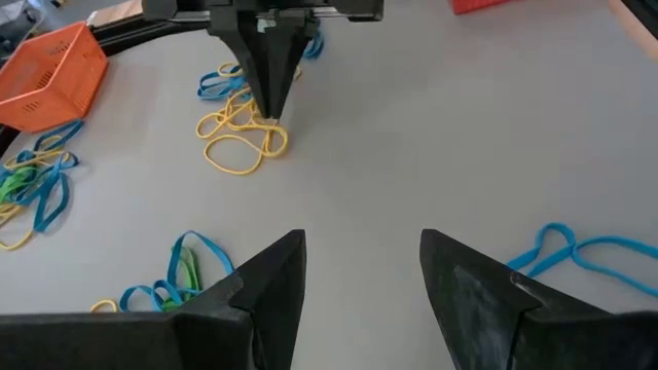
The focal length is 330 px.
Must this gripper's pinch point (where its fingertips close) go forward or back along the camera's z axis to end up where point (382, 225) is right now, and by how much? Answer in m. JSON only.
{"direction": "forward", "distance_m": 0.131}

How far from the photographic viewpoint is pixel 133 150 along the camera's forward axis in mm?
368

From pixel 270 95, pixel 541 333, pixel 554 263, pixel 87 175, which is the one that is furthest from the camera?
pixel 87 175

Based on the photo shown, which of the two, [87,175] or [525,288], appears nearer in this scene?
[525,288]

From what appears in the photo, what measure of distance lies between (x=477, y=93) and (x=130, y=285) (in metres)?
0.33

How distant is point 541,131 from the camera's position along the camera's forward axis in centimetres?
24.8

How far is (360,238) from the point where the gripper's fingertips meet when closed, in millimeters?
132

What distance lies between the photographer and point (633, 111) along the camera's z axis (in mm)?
236

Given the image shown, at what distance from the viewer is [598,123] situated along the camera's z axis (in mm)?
238

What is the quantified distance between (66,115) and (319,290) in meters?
0.41

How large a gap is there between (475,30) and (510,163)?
0.540 ft

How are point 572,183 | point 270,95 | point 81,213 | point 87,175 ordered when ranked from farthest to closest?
point 87,175 → point 81,213 → point 270,95 → point 572,183

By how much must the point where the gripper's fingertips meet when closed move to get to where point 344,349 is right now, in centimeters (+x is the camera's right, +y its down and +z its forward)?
(-0.2, 8.0, 9.4)

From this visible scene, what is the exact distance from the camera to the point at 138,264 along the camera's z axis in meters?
0.28

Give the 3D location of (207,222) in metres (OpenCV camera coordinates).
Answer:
(-0.108, 0.030, 0.287)

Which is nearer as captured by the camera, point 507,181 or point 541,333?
point 541,333

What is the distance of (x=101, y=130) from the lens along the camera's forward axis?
40.8cm

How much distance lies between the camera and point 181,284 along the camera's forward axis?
10.10 inches

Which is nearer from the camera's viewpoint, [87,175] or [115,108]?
[87,175]

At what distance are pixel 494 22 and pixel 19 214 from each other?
0.54 m

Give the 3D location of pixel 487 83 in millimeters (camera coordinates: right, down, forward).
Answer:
(135, -90, 286)

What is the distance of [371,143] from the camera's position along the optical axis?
0.933 feet

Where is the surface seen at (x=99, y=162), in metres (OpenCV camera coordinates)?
(-0.263, -0.029, 0.373)

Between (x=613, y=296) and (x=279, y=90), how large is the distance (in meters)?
0.26

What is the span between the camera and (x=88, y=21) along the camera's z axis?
2.010 ft

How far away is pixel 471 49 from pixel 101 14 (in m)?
0.66

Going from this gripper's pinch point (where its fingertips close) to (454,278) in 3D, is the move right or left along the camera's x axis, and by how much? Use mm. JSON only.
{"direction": "right", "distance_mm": 20}
